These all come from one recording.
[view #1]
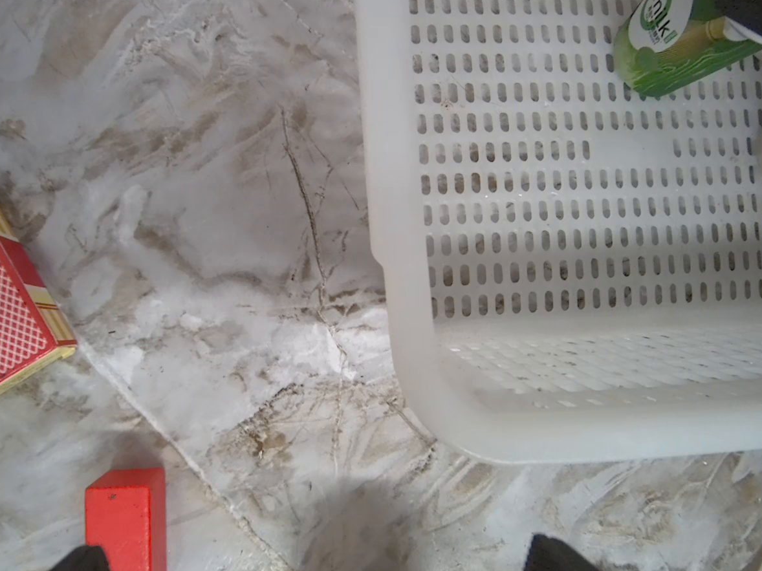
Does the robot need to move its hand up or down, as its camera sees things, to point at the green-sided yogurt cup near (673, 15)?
up
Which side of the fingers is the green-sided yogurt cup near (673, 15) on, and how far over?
right 165mm
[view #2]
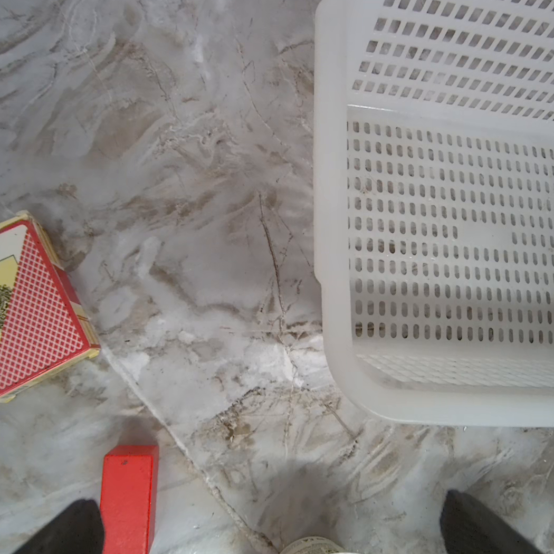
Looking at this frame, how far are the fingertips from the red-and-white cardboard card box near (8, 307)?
208mm
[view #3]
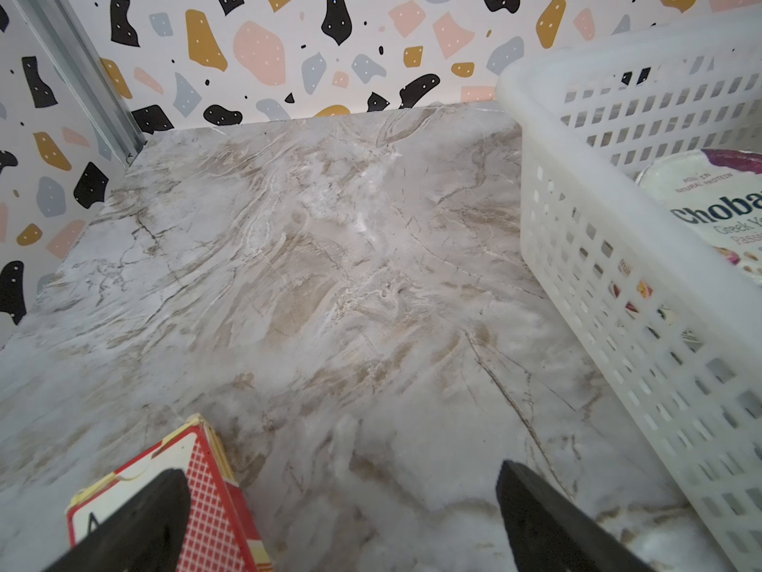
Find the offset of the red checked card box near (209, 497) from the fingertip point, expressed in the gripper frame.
left 59mm, down 48mm, forward 27mm
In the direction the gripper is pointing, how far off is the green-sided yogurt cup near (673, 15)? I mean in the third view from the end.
179mm
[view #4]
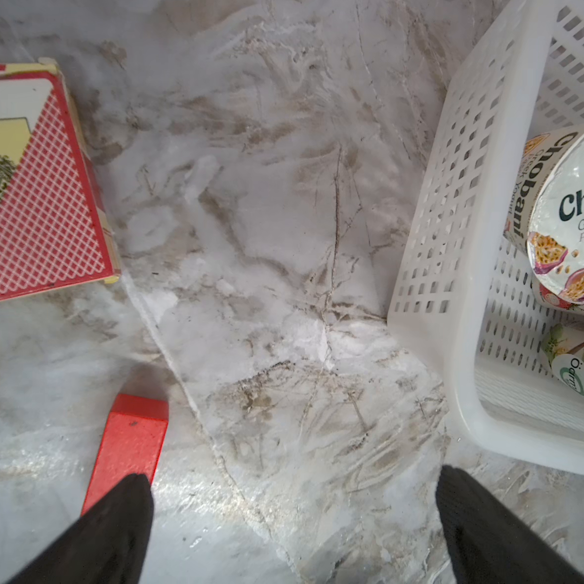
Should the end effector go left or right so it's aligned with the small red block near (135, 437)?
left
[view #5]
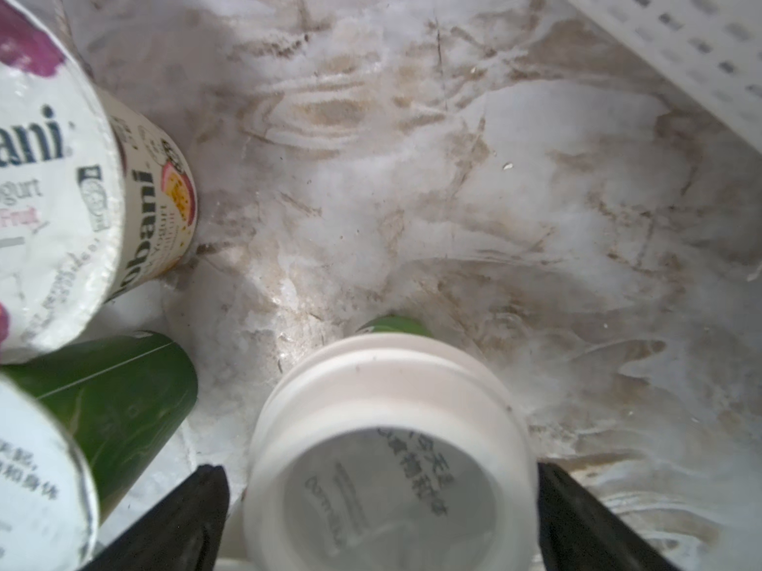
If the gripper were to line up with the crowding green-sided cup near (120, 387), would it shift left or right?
left
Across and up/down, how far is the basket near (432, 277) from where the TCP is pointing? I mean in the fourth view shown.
right 72mm, up 18mm
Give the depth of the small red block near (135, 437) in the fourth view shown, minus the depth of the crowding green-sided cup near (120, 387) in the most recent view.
49mm
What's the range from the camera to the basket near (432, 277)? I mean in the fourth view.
175mm
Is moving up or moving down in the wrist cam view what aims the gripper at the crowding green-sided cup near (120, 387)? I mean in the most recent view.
up
